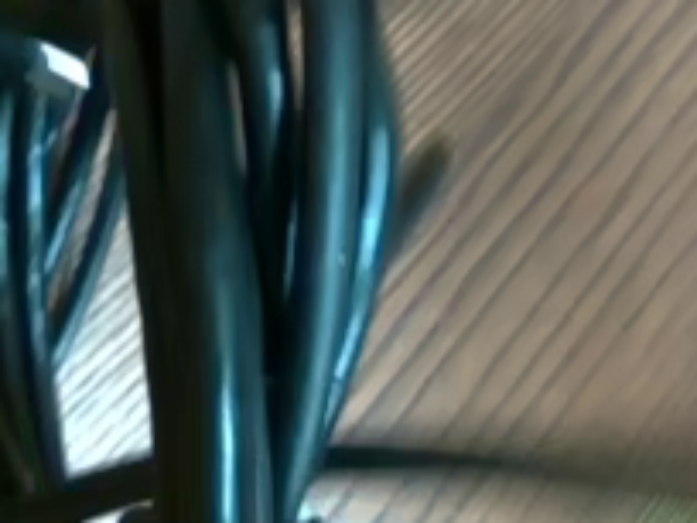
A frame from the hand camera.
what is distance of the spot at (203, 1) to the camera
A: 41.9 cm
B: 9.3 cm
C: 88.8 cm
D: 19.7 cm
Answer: B: 9.3 cm
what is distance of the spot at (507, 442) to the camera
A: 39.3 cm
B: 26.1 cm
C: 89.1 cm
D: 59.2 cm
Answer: B: 26.1 cm
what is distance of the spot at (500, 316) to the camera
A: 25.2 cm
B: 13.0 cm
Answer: A: 25.2 cm
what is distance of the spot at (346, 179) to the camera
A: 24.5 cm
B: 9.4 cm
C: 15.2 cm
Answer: B: 9.4 cm
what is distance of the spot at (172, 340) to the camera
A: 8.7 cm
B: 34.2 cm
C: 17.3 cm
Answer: A: 8.7 cm
